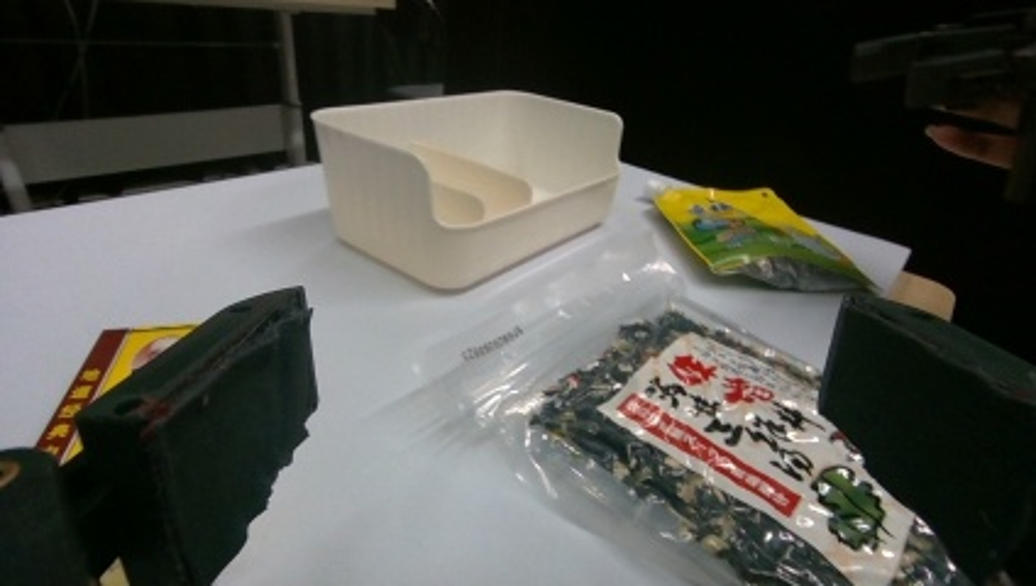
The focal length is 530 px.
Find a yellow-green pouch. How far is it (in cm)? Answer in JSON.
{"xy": [751, 233], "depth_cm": 42.4}
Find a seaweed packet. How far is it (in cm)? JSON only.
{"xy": [719, 450], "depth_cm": 21.9}
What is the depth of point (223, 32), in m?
1.590
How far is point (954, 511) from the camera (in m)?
0.068
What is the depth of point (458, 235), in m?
0.320
